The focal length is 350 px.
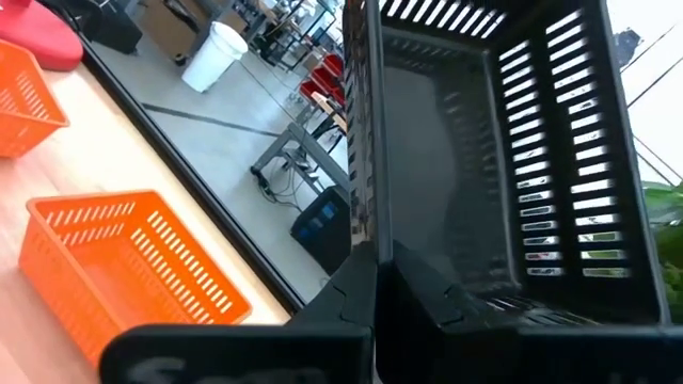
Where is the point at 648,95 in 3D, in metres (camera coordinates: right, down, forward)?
(2.111, -0.687, 2.380)

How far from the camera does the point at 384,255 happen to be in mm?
91

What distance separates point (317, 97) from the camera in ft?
8.70

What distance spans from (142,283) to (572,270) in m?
0.32

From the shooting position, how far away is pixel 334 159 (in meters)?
2.99

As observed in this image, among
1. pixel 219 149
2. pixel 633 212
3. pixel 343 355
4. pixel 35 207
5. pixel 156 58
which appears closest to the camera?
pixel 343 355

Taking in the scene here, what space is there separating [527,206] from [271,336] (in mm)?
157

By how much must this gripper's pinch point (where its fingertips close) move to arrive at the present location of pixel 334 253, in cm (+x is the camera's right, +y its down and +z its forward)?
(-7.7, 40.7, 240.0)

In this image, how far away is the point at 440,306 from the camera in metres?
0.06

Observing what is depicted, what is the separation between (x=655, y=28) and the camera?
93.49 inches

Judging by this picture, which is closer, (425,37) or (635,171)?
(635,171)

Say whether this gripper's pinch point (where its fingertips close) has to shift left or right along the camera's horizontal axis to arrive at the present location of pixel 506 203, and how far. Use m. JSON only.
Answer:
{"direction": "right", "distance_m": 0.066}

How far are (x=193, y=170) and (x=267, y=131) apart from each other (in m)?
3.51

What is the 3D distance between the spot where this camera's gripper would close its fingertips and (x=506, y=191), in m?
0.09

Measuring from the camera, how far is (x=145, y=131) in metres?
0.48

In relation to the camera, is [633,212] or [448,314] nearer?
[448,314]

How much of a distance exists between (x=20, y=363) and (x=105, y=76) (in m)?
0.42

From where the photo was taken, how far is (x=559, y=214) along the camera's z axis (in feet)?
0.49

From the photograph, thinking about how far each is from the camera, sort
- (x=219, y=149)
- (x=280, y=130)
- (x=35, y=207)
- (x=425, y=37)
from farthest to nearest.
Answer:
(x=280, y=130)
(x=219, y=149)
(x=35, y=207)
(x=425, y=37)

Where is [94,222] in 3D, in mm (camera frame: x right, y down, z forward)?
(-204, 23, 281)

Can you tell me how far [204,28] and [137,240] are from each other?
3.50 meters

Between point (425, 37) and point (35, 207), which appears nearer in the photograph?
point (425, 37)

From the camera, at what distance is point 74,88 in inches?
17.31

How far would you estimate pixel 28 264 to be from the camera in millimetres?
241

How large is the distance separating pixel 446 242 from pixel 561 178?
58mm

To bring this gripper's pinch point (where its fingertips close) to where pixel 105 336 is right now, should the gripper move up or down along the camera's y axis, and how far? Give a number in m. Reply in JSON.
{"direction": "down", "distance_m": 0.070}

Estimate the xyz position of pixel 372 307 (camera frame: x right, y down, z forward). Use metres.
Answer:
(0.005, 0.021, 0.065)
